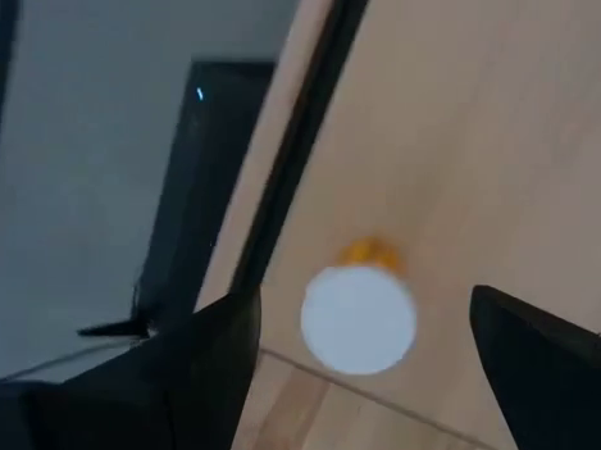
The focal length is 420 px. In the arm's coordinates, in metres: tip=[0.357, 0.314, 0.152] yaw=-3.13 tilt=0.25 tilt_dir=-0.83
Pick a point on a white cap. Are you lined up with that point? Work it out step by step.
White cap: at (358, 313)
Going straight down, the gripper lands at: (387, 263)
Error right in the picture ≈ -0.010 m
Error up in the picture ≈ -0.019 m
Picture right, in the arm's axes = (cos(yaw), sin(yaw)) = (cos(-3.13), sin(-3.13)) = (-1.000, -0.012)
Picture up, in the arm's axes = (-sin(yaw), cos(yaw)) = (0.012, -1.000)
Move = error right × picture right + error up × picture up = -0.010 × (-1.000, -0.012) + (-0.019) × (0.012, -1.000) = (0.010, 0.019) m
Target = tip + move = (0.357, 0.314) + (0.010, 0.019) = (0.367, 0.333) m
Distance to move = √(0.010² + 0.019²) = 0.021 m
Lined up (within 0.02 m)? 0.021 ≥ 0.02, so no
